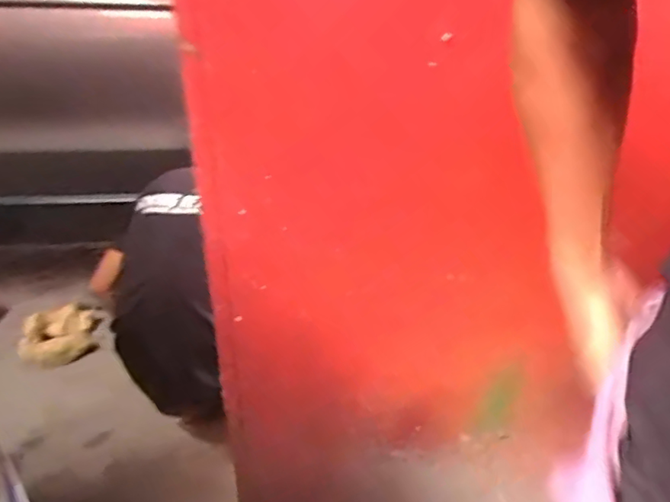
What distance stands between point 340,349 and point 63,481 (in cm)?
78.0

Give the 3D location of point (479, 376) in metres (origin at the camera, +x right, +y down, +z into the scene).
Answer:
(0.239, 0.208, 0.943)

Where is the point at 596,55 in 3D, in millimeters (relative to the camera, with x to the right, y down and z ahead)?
(180, -135, 395)

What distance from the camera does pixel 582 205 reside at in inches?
17.69

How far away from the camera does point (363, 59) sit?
600 millimetres

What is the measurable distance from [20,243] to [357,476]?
1333 mm

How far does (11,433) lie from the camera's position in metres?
1.380

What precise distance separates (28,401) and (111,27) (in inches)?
38.96

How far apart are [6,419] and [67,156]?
2.247 ft

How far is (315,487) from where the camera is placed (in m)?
1.056

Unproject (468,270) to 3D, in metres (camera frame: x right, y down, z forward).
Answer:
(0.201, 0.029, 0.861)

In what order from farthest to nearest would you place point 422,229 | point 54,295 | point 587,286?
point 54,295 → point 422,229 → point 587,286

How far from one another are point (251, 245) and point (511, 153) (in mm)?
394

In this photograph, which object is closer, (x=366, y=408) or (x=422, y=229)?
(x=422, y=229)

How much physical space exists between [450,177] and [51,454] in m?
1.216

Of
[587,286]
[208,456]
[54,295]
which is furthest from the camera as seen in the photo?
[54,295]

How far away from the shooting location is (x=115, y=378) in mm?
1684

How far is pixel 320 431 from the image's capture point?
100.1cm

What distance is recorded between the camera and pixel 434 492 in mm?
1075

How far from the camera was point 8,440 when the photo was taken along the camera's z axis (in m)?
1.368

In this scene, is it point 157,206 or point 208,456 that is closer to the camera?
point 157,206

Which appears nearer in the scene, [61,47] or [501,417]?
[501,417]

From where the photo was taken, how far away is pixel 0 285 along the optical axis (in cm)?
198.0
